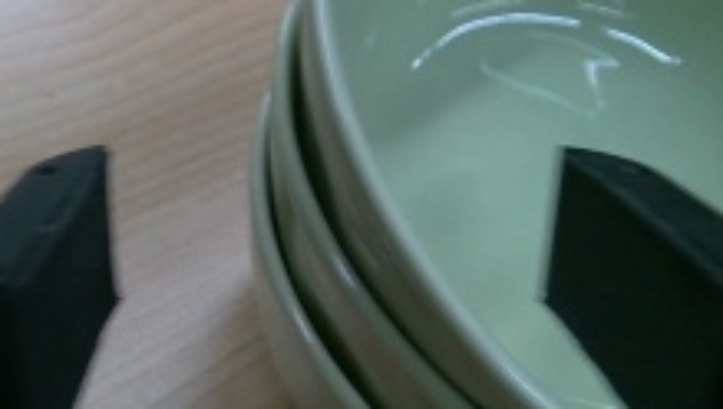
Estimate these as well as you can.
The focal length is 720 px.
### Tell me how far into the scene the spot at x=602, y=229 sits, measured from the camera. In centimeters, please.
9.2 centimetres.

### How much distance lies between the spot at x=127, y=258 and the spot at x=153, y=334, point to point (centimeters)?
2.1 centimetres.

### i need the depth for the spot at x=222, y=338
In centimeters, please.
16.6 centimetres.

